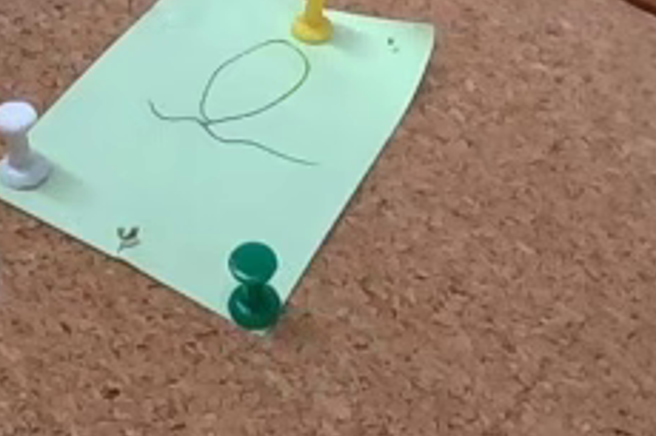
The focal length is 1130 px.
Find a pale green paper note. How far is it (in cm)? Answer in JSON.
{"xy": [166, 192], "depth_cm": 17.5}
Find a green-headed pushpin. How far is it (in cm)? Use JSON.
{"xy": [255, 306], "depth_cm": 16.0}
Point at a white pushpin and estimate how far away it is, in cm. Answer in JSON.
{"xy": [21, 169], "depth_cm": 17.0}
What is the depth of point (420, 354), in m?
0.16
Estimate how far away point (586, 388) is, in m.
0.16
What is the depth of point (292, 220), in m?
0.17
